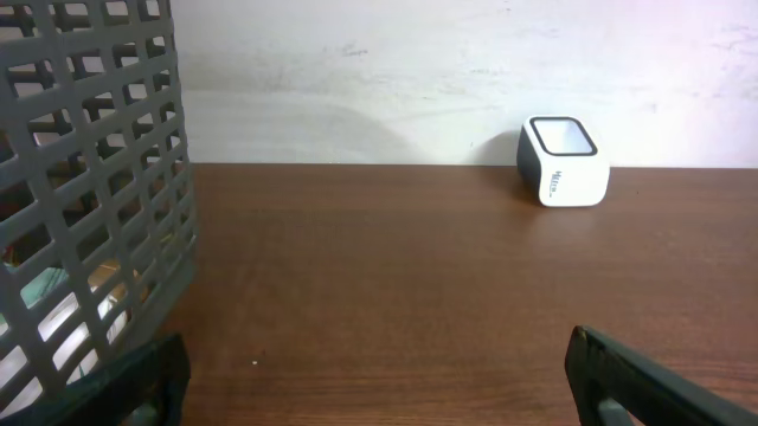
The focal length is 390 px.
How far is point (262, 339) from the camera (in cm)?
31.5
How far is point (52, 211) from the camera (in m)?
0.192
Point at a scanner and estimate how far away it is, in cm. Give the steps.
Location: (563, 161)
Opposite edges: (516, 160), (608, 160)
Span in the image = 608 - 516 = 92 px
True span ~ 12.4 cm
Distance from the camera = focal length * true span / span in the image = 390 * 12.4 / 92 = 52.6 cm
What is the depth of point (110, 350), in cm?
25.3
